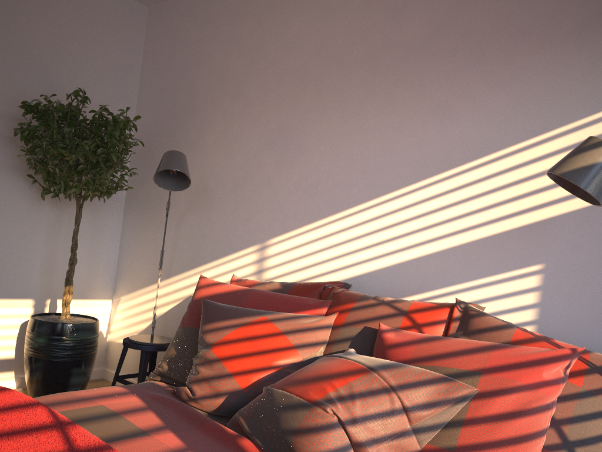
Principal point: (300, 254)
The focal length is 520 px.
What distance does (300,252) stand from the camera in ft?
9.70

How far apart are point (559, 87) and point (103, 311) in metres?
3.38

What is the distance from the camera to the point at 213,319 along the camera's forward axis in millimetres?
2233

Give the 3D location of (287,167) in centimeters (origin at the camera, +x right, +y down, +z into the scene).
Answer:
(-8, -51, 307)

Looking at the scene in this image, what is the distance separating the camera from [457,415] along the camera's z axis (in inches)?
62.2

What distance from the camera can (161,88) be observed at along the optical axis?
12.7ft

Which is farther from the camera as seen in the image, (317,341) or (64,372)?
(64,372)

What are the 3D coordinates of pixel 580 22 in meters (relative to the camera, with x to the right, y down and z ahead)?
(1.15, -0.96, 2.14)

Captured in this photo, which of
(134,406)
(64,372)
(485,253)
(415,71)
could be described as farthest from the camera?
(64,372)

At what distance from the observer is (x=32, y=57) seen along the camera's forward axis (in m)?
3.44

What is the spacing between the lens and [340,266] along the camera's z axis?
278cm

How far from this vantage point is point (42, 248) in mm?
3603

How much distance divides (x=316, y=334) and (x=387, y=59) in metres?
1.49

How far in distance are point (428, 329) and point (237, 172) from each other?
172cm

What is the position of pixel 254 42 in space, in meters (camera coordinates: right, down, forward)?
(-0.29, -1.35, 3.31)

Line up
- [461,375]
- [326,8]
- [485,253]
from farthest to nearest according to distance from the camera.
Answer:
[326,8], [485,253], [461,375]

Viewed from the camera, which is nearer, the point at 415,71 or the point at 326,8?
the point at 415,71

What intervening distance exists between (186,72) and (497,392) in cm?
308

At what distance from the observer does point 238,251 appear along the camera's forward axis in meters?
3.26

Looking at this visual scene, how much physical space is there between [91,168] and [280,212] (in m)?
1.23

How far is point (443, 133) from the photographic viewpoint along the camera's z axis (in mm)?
2478

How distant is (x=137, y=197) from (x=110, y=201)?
0.21 meters

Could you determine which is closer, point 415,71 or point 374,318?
point 374,318
